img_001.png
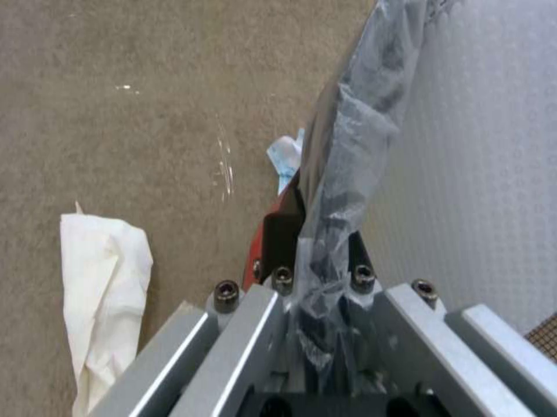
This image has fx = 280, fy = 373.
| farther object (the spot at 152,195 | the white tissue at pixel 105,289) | The spot at 152,195 |
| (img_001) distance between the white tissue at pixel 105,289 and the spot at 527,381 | 33 centimeters |
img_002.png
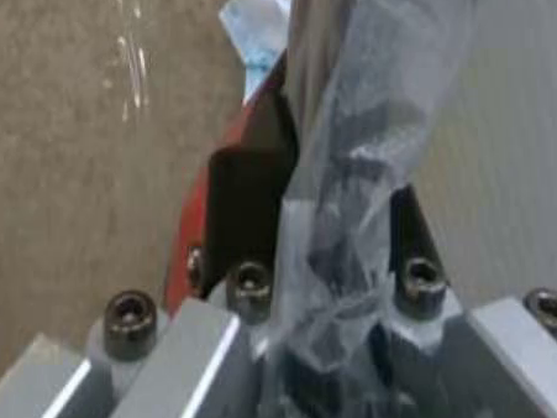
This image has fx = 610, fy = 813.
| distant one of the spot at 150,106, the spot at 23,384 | The spot at 150,106 |
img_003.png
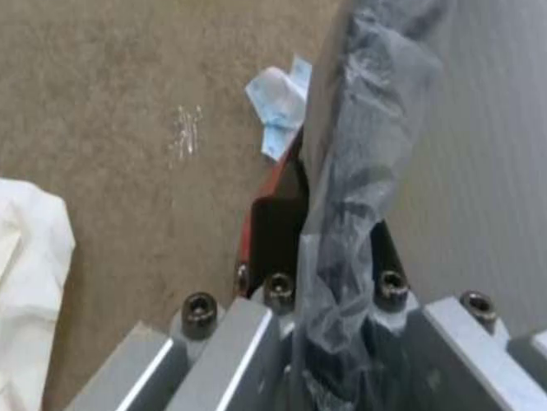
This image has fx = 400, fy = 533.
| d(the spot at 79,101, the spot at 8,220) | 13 centimeters |
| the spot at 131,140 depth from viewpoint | 39 centimeters |
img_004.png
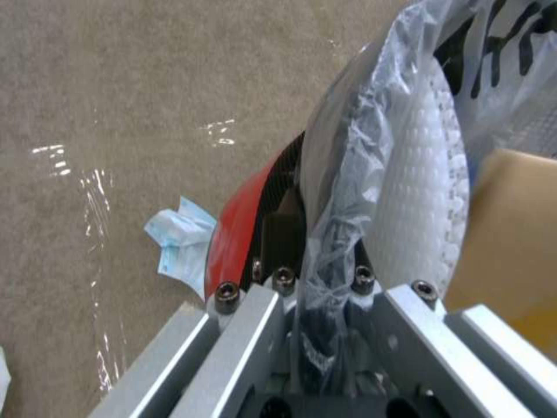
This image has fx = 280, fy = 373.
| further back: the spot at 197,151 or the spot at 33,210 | The spot at 197,151 |
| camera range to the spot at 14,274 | 36 centimeters |
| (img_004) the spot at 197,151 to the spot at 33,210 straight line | 24 centimeters |
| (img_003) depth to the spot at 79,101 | 39 centimeters |
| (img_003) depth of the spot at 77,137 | 38 centimeters |
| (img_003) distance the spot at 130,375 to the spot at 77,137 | 34 centimeters |
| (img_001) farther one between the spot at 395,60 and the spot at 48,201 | The spot at 48,201 |
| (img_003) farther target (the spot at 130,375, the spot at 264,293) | The spot at 264,293 |
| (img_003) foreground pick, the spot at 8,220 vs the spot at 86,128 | The spot at 8,220 |
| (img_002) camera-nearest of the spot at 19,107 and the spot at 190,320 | The spot at 190,320 |
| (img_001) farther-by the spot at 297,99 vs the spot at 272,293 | 40 centimeters |
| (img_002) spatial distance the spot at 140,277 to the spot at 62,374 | 29 centimeters |
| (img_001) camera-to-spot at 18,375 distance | 29 centimeters |
